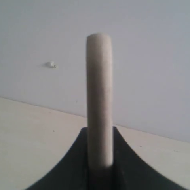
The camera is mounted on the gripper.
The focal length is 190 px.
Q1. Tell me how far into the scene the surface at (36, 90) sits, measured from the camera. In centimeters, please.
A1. The surface at (36, 90) sits about 48.0 cm away.

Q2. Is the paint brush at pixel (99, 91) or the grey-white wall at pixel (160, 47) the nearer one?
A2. The nearer one is the paint brush.

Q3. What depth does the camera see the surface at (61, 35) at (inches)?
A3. The depth is 16.0 in.

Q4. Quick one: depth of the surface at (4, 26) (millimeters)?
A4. Close to 393 mm.

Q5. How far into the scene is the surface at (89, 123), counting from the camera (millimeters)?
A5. It's roughly 77 mm from the lens.

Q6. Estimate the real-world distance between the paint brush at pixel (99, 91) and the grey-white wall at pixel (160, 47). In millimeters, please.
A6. Best guess: 394 mm.

